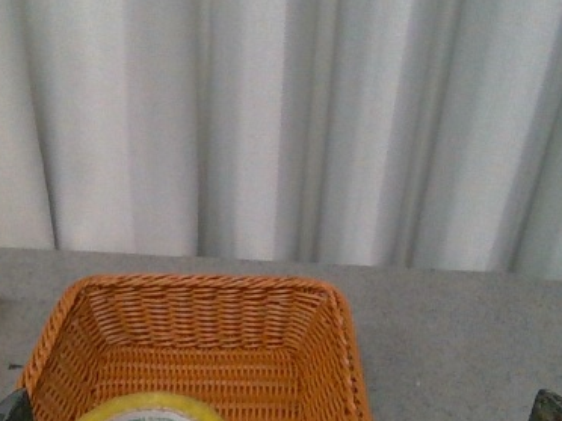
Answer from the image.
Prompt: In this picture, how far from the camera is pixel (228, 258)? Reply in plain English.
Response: It's roughly 0.714 m from the lens.

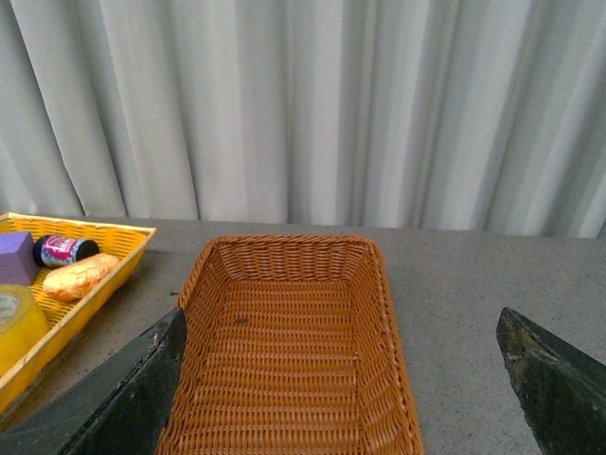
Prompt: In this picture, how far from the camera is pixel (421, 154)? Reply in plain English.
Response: It's roughly 0.662 m from the lens.

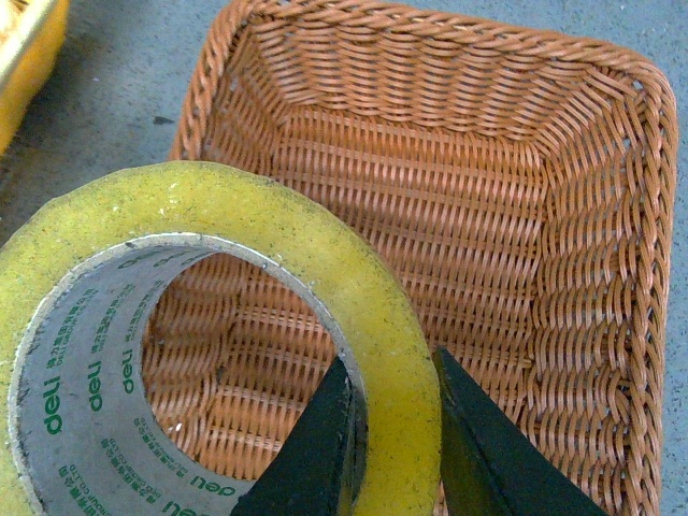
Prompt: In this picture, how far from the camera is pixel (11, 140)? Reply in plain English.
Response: It's roughly 0.260 m from the lens.

